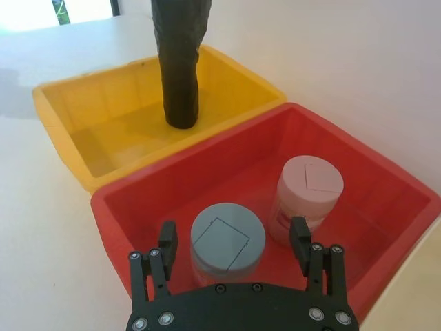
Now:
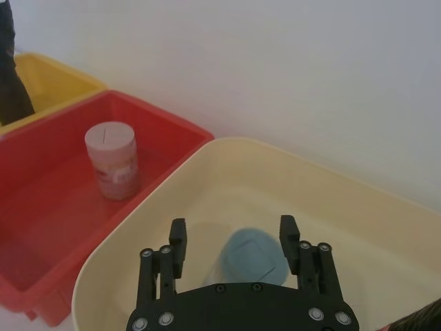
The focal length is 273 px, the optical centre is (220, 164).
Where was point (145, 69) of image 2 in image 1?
[329, 78]
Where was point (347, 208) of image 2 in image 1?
out of view
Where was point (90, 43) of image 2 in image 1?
[265, 38]
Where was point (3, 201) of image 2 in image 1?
[169, 215]
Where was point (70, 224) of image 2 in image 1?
hidden
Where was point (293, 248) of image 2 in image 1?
on the gripper
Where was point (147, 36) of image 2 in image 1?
[349, 40]
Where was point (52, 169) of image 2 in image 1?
[215, 186]
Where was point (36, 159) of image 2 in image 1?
[207, 175]
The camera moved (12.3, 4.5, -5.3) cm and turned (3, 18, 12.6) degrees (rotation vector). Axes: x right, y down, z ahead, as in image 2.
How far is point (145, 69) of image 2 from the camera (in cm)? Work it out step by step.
In image 1: (329, 78)
Lens distortion: small
With the camera's turn undone = (329, 78) rotated by (-3, -18, -12.6) degrees = (220, 87)
Disparity in x = 220 - 145 = 75 px
Pixels from centre = 220 - 220 = 0 px
Depth = (focal length · move right - pixels from centre · move ahead) / disparity = (273 · 12.3 - 0 · (-5.3)) / 75 = (3357.9 - 0) / 75 = 3357.9 / 75 = 44.8 cm
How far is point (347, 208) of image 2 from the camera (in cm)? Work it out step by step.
In image 1: out of view, so can't triangulate
Depth by eye ≈ 31.5 cm
